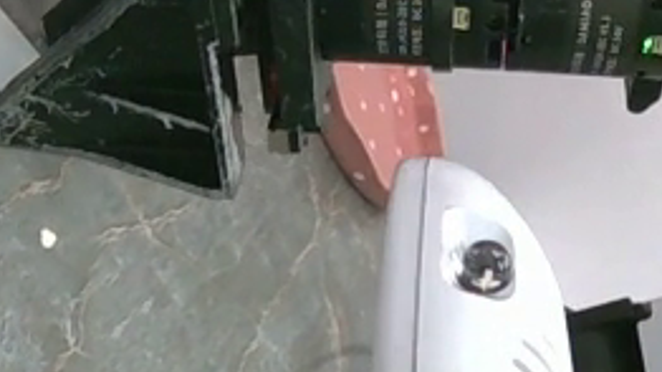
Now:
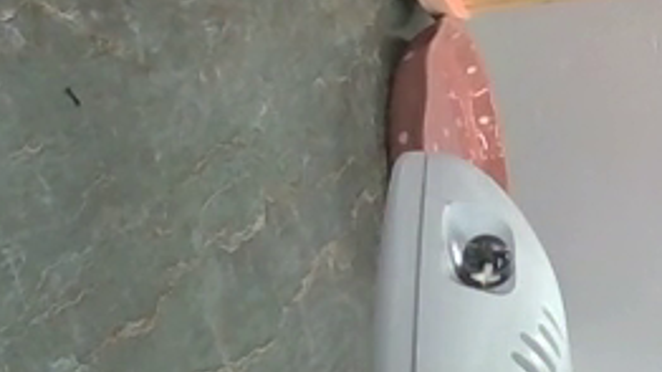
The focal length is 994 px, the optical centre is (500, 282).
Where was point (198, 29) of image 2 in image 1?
out of view
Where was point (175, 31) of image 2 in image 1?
out of view
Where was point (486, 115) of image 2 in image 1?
hidden
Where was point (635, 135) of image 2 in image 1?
out of view
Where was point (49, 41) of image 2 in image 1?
out of view
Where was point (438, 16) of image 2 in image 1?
out of view
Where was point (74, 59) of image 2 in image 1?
out of view
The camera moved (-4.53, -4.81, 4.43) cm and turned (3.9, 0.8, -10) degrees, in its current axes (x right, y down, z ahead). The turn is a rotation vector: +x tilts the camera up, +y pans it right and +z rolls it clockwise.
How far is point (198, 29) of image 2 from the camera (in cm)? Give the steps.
In image 1: out of view, so can't triangulate
Depth ≈ 32.7 cm
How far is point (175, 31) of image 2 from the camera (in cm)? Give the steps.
In image 1: out of view, so can't triangulate
Depth ≈ 31.4 cm
